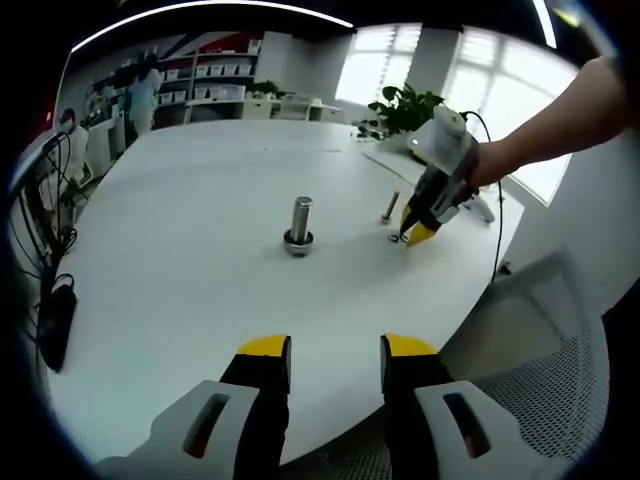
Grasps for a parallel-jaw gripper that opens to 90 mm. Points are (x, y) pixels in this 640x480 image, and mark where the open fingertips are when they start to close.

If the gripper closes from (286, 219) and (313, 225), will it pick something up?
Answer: Yes

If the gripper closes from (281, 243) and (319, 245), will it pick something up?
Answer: No

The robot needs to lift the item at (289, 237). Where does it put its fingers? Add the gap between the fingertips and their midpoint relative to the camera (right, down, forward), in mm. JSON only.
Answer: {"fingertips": [[282, 223], [316, 226]], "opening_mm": 39, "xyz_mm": [-36, -21, 236]}

